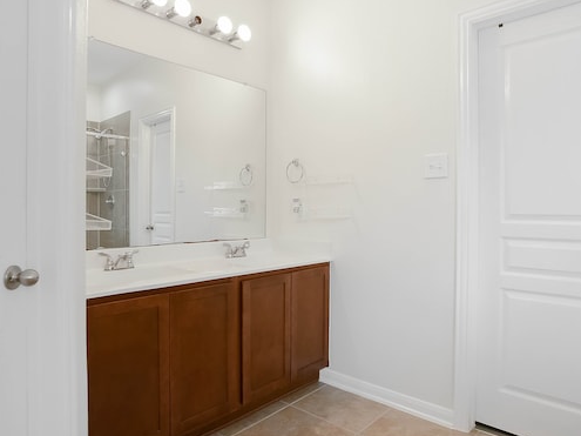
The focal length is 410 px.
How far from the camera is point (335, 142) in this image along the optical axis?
255cm

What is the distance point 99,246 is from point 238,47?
154 cm

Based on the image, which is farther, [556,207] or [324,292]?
[324,292]

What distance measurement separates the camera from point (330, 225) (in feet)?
8.51

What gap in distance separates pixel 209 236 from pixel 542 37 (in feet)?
6.74

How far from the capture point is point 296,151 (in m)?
2.77

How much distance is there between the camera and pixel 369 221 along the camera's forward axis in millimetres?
2397

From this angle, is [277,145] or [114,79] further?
[277,145]

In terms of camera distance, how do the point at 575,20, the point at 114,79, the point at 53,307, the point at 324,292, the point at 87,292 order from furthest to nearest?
the point at 324,292 > the point at 114,79 > the point at 575,20 > the point at 87,292 > the point at 53,307

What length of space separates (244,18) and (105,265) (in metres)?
1.82

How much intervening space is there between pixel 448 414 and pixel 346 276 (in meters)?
0.90

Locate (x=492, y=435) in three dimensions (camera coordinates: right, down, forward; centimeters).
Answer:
(99, 106, 200)

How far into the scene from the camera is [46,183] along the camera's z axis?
3.78 ft

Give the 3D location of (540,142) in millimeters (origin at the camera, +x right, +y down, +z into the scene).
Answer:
(1160, -349, 1872)

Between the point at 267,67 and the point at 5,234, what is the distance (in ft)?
7.32

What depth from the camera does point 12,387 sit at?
3.65 ft

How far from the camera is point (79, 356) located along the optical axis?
1.24m

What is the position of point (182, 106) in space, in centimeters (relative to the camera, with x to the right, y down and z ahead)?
(-63, -66, 241)

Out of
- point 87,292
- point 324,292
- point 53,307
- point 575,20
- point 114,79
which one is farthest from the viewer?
point 324,292

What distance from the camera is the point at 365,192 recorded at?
94.8 inches

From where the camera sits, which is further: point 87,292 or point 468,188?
point 468,188

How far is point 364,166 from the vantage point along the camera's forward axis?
7.91 feet

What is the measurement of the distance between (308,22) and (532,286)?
2.06m
